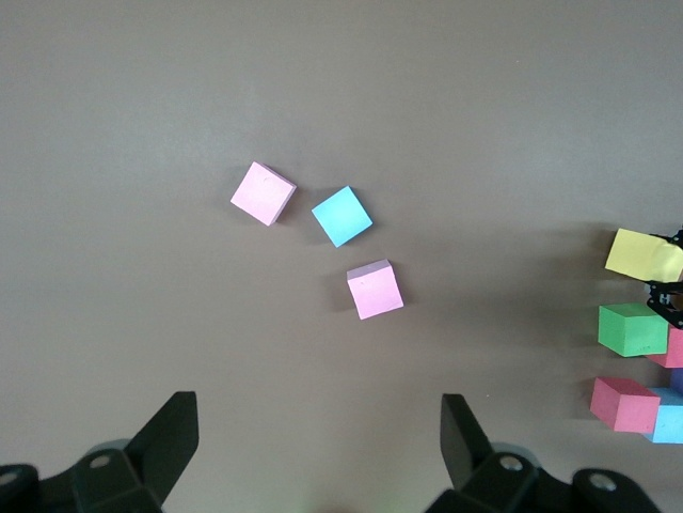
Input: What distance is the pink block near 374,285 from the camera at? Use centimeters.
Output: Approx. 56.8 centimeters
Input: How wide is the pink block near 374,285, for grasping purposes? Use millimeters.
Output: Approx. 60 millimeters
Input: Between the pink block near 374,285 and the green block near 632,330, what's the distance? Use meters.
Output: Approx. 0.372 meters
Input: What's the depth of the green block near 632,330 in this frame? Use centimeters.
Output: Approx. 57.9 centimeters
